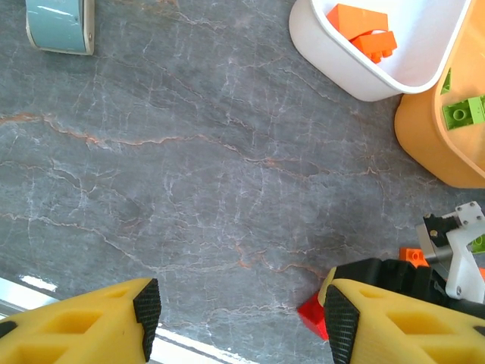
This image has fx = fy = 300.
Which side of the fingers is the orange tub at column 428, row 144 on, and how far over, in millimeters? right: 196
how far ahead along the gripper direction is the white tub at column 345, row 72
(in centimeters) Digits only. 24.5
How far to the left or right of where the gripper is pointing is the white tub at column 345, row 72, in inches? right: 4.0
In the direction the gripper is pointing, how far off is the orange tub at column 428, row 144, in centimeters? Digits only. 23.4
